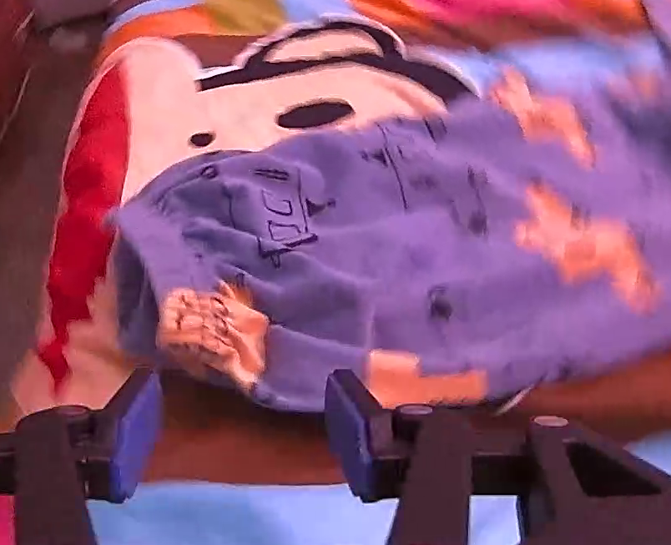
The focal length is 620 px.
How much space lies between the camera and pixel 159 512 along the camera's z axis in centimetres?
18.5

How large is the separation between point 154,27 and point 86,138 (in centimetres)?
16.6

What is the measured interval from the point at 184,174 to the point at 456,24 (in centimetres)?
29.8

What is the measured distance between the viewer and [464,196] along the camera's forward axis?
0.288 m

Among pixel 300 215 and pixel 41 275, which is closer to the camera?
pixel 300 215

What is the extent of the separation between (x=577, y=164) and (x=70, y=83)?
1.205 m

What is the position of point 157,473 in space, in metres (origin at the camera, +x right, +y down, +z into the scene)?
(-0.059, 0.070, 0.200)

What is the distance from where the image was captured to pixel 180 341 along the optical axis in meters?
0.206

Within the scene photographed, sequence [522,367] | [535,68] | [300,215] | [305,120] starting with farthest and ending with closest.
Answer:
[535,68]
[305,120]
[300,215]
[522,367]

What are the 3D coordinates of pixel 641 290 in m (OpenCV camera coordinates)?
(0.135, 0.009, 0.251)

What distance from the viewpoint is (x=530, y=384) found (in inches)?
8.77

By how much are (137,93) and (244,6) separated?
0.162 meters

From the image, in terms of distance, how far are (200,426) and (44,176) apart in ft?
3.124

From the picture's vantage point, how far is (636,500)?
0.072 metres

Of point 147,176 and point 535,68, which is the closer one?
point 147,176

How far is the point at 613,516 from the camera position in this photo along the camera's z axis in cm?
7.0

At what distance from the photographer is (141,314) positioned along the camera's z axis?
0.222 meters

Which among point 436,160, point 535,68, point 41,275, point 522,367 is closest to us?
point 522,367

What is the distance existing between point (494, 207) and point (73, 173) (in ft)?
0.728

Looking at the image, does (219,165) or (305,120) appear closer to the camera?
(219,165)

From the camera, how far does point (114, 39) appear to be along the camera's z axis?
0.448m

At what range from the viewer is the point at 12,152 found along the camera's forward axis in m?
1.072

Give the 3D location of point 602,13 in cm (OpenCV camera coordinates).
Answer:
(24.2, -21.9, 47.7)
